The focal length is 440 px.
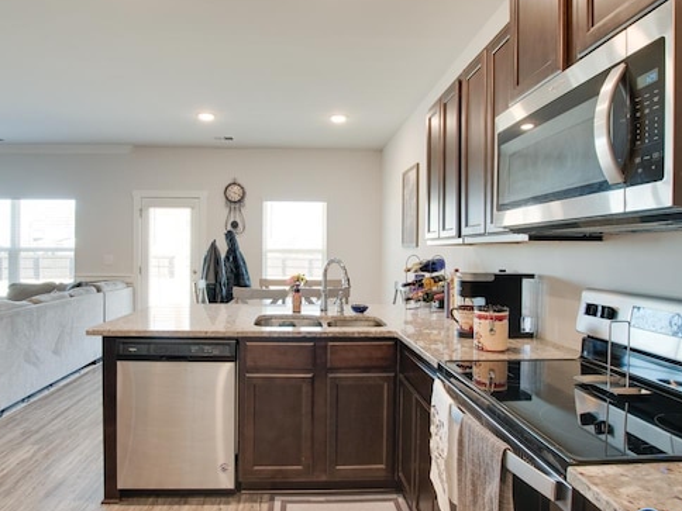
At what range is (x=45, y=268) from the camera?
5.72 metres

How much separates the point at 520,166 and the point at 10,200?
6548 mm

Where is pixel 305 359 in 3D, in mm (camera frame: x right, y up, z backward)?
(-183, -522, -2204)

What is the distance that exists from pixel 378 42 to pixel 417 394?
7.39 feet

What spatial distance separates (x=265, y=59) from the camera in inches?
124

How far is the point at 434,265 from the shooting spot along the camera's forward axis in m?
3.48

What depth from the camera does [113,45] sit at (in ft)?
9.54

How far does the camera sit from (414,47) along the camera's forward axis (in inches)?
119

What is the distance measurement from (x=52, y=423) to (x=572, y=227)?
3.59 metres

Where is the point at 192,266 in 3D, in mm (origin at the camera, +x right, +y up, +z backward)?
(-2007, -153, -5844)

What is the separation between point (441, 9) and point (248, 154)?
3.80 meters

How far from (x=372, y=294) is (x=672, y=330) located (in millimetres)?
4854

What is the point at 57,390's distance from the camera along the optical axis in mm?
3870

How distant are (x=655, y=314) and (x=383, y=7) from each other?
2089mm

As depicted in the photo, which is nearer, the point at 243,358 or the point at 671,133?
the point at 671,133

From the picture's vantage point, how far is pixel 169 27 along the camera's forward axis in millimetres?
2681

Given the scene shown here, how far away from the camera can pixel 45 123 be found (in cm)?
466

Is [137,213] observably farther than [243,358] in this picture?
Yes

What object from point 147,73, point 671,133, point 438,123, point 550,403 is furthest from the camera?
point 147,73

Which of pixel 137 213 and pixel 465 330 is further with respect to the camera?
pixel 137 213

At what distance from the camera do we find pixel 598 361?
1.56m

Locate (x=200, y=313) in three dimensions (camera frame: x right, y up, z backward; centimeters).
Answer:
(-89, -37, -276)

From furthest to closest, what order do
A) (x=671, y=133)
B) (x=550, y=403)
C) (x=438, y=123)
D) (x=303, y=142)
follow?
(x=303, y=142) → (x=438, y=123) → (x=550, y=403) → (x=671, y=133)
